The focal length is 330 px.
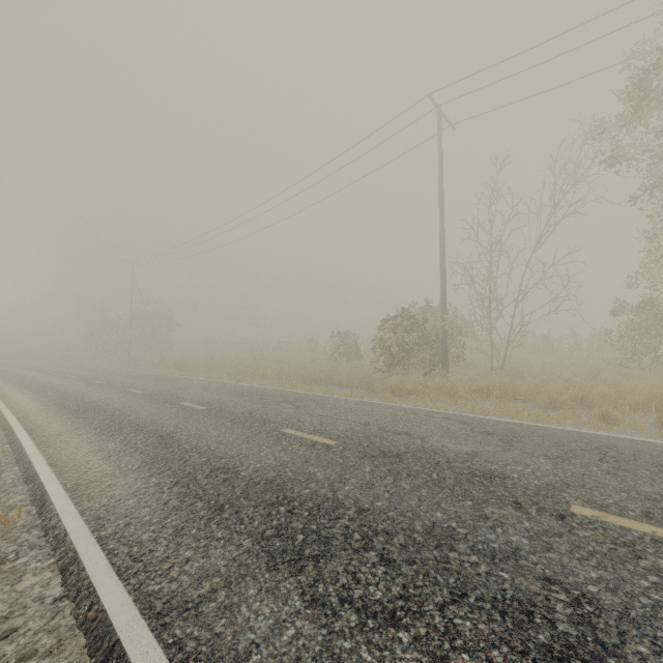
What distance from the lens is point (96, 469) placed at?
218 inches

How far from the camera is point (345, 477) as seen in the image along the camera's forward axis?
4.64 m

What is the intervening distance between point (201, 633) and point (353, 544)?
56.1 inches

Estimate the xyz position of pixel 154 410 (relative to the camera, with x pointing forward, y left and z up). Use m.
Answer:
(9.45, 5.04, -2.26)

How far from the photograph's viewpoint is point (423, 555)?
3006mm

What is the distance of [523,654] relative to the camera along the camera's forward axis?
6.87 ft

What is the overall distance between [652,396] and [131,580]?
11510 mm

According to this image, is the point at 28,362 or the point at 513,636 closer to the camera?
the point at 513,636

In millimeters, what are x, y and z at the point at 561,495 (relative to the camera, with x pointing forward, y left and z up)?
(3863, -2686, -1914)

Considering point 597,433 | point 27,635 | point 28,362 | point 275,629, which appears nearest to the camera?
point 275,629

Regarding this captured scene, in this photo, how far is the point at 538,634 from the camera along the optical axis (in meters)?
2.21

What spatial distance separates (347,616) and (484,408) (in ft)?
23.1

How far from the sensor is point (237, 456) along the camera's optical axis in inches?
222

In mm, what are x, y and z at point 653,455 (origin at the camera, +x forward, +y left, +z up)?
(5016, -4867, -1873)

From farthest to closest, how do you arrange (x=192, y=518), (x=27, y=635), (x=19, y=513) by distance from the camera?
(x=19, y=513) → (x=192, y=518) → (x=27, y=635)

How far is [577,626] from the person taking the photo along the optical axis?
7.37 feet

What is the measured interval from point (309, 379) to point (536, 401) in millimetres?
8875

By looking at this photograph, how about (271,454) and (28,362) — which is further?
(28,362)

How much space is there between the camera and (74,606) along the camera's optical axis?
2875mm

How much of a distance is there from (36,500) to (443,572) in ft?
18.4

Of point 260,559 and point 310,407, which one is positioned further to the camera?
point 310,407

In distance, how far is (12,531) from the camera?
4.14m

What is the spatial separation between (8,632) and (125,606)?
95 centimetres
